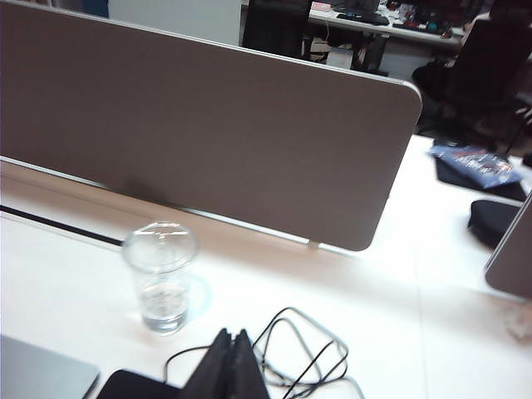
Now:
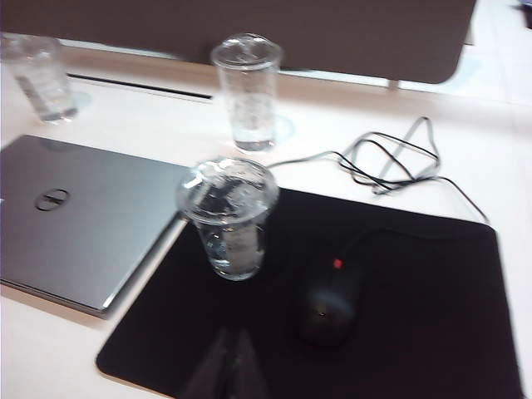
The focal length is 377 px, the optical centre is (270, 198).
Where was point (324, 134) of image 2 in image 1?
[241, 307]
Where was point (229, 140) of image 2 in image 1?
[137, 313]
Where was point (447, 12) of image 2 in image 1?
[362, 199]
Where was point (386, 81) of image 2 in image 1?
[307, 240]
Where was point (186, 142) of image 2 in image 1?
[89, 312]
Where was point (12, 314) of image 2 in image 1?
out of view
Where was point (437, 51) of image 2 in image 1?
[353, 226]
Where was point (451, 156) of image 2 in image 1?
[361, 347]
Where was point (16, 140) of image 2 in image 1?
out of view
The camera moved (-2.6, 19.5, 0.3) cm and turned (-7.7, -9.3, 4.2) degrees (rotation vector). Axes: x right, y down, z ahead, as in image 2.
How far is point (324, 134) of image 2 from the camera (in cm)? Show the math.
Match in image 1: (241, 307)
Lens distortion: small
With the camera's turn undone = (241, 307) rotated by (7.7, 9.3, -4.2) degrees = (308, 254)
Disparity in y = 254 - 134 = 120 px
Pixels from centre = 254 - 198 = 56 px
Depth = (focal length · move down - pixels from centre · move ahead) / disparity = (377 · 19.5 - 56 · 0.3) / 120 = (7351.5 - 16.8) / 120 = 7334.7 / 120 = 61.1 cm
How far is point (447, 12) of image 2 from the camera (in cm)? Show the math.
Match in image 1: (362, 199)
Lens distortion: small
With the camera's turn undone = (362, 199) rotated by (7.7, 9.3, -4.2) degrees = (429, 137)
Disparity in y = 137 - 12 = 125 px
Pixels from centre = 137 - 198 = -61 px
Depth = (focal length · move down - pixels from centre · move ahead) / disparity = (377 · 19.5 - (-61) · 0.3) / 125 = (7351.5 - (-18.3)) / 125 = 7369.8 / 125 = 59.0 cm
